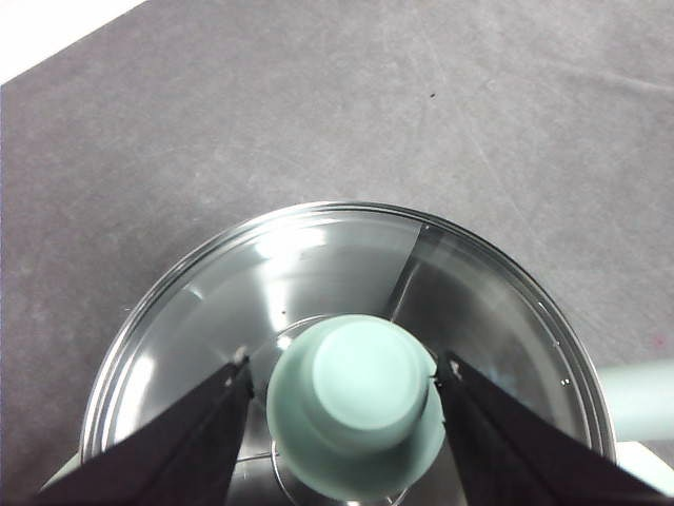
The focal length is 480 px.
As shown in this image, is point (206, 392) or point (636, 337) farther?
point (636, 337)

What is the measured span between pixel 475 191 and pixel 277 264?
23.2cm

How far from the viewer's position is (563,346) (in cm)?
16.2

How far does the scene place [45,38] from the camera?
41.3cm

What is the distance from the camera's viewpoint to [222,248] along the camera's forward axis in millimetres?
173

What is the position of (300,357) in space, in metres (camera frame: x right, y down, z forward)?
(-0.011, 0.027, 0.122)

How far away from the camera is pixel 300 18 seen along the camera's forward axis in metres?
0.464

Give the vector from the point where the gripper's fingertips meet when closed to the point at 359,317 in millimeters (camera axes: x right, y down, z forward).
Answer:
(3, -13, 3)

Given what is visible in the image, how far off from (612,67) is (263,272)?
428 mm

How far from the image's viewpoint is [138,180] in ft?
1.190

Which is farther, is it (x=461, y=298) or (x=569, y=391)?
(x=461, y=298)

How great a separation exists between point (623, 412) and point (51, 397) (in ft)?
0.977

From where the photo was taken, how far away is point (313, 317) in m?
0.201

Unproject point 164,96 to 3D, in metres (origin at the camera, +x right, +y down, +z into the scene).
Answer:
(-0.152, -0.133, 0.406)

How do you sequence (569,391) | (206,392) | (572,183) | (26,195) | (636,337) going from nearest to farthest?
(206,392) < (569,391) < (636,337) < (26,195) < (572,183)

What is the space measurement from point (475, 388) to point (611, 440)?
0.251 ft

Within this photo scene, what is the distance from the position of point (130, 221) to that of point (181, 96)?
5.02 inches

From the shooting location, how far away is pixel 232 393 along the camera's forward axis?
10.5 cm

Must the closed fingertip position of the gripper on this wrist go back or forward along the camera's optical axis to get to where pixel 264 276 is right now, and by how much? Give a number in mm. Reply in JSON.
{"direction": "forward", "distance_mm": 64}

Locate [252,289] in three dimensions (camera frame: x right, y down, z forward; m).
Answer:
(-0.036, 0.014, 0.185)

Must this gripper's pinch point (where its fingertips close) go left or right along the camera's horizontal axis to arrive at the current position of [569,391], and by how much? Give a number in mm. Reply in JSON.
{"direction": "right", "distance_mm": 72}

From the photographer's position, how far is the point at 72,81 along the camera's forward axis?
1.343ft

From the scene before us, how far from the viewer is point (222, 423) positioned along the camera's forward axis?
0.100 m

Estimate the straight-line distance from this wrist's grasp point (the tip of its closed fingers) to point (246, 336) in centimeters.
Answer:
7.3

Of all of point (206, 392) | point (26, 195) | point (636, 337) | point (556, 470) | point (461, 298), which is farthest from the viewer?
point (26, 195)

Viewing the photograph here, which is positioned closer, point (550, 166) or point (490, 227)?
point (490, 227)

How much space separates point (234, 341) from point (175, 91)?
11.92 inches
